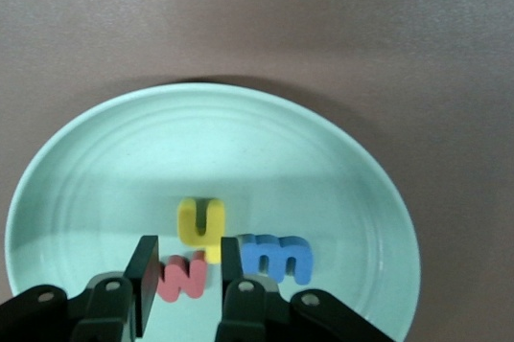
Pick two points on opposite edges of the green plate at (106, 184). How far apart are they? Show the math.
Physical size ≈ 17.7 cm
Edge pixels: (22, 177), (411, 225)
Size in pixels = sqrt((411 - 22)^2 + (225 - 177)^2) = 392 px
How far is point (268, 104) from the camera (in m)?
0.16
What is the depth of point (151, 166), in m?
0.19
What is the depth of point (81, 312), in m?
0.11
